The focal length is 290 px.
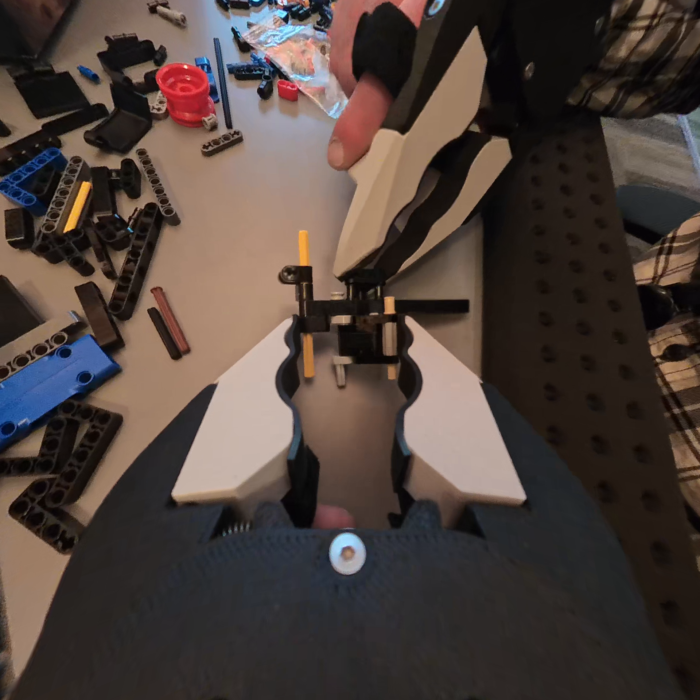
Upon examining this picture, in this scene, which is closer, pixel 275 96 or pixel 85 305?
pixel 85 305

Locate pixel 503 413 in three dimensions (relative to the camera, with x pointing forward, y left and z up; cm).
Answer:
(8.1, -4.2, -1.8)

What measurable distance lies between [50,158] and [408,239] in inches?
8.22

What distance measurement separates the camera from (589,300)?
0.576 feet

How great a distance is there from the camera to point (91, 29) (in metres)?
0.219

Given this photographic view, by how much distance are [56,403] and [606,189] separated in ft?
1.165

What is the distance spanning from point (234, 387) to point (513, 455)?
7.8cm

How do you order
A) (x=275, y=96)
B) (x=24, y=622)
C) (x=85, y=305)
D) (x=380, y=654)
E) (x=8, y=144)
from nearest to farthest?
(x=380, y=654) → (x=24, y=622) → (x=85, y=305) → (x=8, y=144) → (x=275, y=96)

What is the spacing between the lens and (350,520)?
0.447ft

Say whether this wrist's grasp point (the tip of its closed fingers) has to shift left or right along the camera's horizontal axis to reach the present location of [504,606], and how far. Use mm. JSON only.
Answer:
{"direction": "right", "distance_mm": 23}

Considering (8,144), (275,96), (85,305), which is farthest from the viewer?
(275,96)

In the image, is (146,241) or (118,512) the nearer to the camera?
(118,512)

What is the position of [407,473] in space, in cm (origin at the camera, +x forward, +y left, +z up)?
(7.1, -1.4, -3.0)

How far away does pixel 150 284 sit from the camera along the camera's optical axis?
0.161m

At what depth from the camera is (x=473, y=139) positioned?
14.1cm

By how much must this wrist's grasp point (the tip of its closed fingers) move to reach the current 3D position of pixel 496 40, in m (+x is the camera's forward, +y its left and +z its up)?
(-0.038, -0.057, 0.105)

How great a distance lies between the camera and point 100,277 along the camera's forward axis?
158 millimetres

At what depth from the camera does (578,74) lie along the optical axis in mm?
137

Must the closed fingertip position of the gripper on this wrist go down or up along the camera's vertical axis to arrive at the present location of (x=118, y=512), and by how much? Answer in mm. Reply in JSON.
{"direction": "down", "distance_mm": 48}

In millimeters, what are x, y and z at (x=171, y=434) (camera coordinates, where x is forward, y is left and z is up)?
(75, 46, -22)

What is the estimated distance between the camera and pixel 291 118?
0.219 meters

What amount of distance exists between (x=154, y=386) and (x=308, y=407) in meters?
0.076

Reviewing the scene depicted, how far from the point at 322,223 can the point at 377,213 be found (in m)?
0.073

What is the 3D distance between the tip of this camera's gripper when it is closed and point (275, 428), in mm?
85

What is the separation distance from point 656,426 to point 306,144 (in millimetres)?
276

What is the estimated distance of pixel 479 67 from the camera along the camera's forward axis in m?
0.112

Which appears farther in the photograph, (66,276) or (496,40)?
(66,276)
